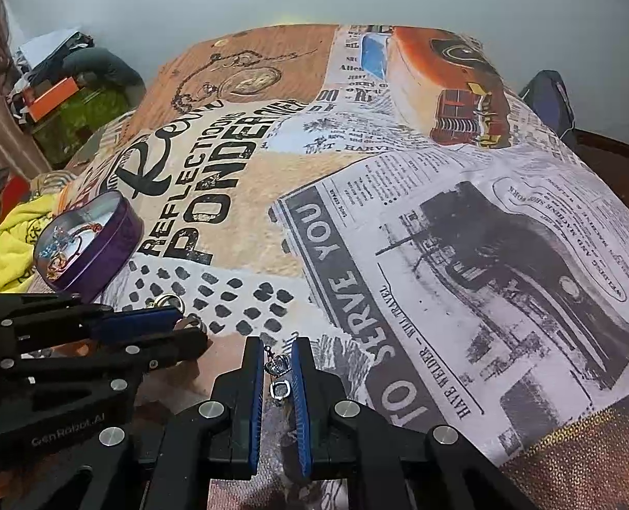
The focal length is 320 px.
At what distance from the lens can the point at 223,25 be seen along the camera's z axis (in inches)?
46.04

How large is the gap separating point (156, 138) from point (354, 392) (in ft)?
1.10

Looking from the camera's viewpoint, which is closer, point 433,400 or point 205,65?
point 433,400

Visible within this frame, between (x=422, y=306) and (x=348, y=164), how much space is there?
0.12 metres

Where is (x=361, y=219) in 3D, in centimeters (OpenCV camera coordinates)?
(3.2, -2.4, 21.1)

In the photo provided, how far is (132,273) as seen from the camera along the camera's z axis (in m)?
0.21

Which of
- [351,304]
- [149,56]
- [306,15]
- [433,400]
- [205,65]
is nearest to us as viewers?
[433,400]

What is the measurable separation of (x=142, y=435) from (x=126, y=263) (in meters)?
0.19

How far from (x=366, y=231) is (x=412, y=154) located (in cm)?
8.1

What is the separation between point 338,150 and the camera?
0.807 feet

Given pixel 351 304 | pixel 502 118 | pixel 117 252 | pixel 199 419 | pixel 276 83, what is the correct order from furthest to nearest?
1. pixel 276 83
2. pixel 502 118
3. pixel 117 252
4. pixel 351 304
5. pixel 199 419

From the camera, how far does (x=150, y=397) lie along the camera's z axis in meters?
0.15

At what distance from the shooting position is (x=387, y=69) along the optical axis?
50.5 cm

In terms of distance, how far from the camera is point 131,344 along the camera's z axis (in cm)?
13.1

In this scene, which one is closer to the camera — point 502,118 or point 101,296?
point 101,296

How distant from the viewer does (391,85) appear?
1.547 feet

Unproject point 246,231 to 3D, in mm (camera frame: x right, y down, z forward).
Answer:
(-47, -17, 218)

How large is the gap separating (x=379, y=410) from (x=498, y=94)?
53.2 centimetres

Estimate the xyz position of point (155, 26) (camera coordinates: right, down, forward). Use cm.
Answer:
(-74.6, -118.2, 115.3)

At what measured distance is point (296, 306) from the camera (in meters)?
0.18

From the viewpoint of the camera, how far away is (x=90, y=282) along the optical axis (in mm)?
190

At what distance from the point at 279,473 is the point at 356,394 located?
0.05m

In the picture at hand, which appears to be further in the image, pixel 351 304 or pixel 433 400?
pixel 351 304
